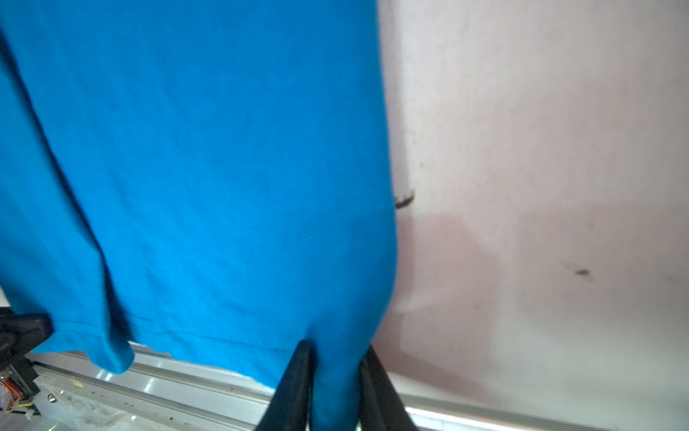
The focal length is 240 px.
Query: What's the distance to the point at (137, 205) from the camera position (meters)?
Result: 0.099 meters
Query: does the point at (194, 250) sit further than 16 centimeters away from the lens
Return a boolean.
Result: false
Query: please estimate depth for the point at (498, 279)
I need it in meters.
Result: 0.070 meters
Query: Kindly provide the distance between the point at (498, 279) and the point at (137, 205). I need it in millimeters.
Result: 133 millimeters
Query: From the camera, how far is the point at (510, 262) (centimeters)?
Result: 6.8 centimeters
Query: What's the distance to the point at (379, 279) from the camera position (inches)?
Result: 3.1 inches
